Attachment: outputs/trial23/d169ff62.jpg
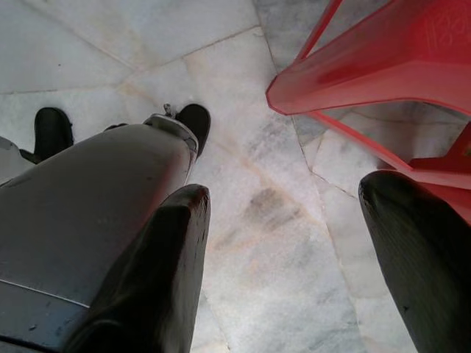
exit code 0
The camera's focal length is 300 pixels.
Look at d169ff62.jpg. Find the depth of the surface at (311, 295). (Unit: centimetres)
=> 71 cm
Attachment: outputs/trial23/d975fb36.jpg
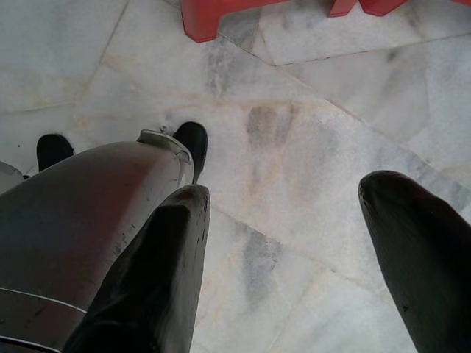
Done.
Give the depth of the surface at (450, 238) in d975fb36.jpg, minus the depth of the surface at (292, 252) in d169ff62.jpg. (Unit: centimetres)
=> -62 cm
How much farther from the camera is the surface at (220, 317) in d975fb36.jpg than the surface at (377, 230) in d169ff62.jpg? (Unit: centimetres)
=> 63 cm
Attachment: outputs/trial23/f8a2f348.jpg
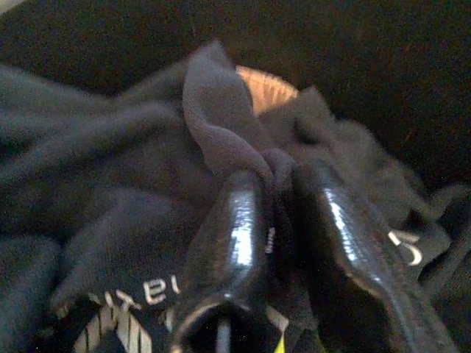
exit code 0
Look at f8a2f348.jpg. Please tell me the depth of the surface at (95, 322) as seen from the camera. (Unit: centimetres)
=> 9 cm
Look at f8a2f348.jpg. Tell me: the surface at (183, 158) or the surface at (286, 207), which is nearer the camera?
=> the surface at (286, 207)
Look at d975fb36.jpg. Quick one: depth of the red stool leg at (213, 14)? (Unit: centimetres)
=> 49 cm
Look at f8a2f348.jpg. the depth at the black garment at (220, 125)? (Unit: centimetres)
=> 11 cm
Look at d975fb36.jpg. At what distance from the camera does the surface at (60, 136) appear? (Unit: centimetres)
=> 62 cm
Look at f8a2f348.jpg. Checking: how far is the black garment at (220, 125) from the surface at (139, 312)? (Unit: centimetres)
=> 7 cm
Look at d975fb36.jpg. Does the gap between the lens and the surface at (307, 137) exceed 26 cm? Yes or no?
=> yes
